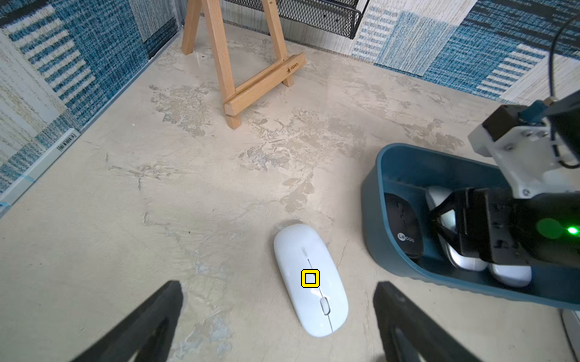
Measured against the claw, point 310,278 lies right.
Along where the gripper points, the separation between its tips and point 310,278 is 3.1 inches.
